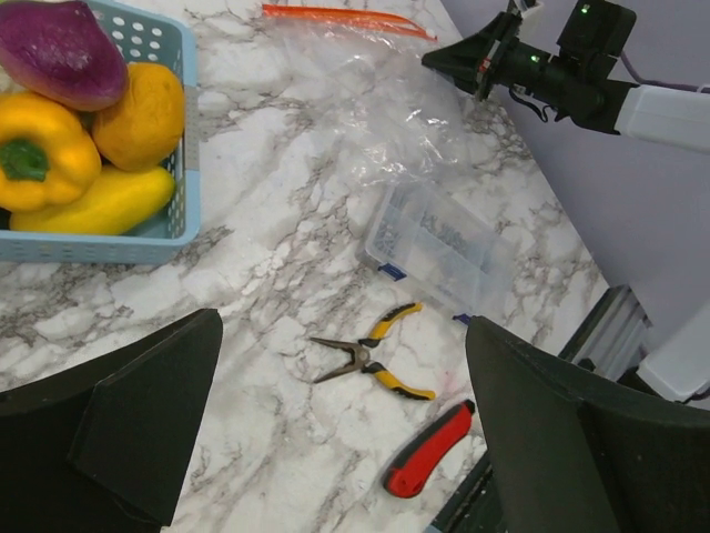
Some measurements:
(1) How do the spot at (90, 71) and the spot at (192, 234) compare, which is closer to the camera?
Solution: The spot at (90, 71)
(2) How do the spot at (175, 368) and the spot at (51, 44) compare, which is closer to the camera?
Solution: The spot at (175, 368)
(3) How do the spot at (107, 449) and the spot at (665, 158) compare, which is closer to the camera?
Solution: The spot at (107, 449)
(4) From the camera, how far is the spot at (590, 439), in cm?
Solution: 7cm
